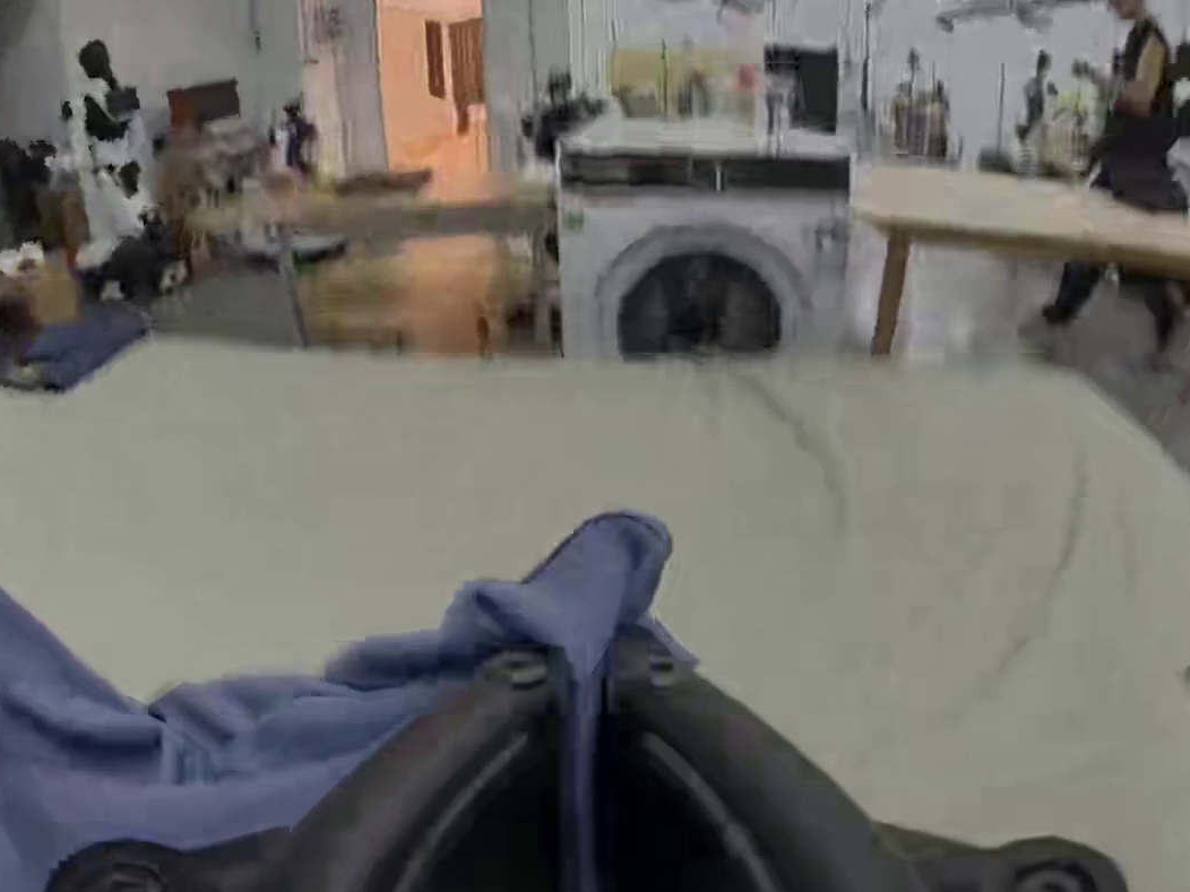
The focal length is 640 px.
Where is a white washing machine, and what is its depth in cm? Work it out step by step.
Location: (699, 241)
Opposite edges: (560, 235), (847, 241)
Size in the image = sqrt((847 - 560)^2 + (241 - 235)^2) = 287 px
Actual size: about 57.2 cm
Depth = focal length * actual size / size in the image = 640 * 57.2 / 287 = 127.6 cm
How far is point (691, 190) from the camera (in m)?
1.187
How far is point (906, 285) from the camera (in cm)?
124.6
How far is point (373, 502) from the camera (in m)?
0.639
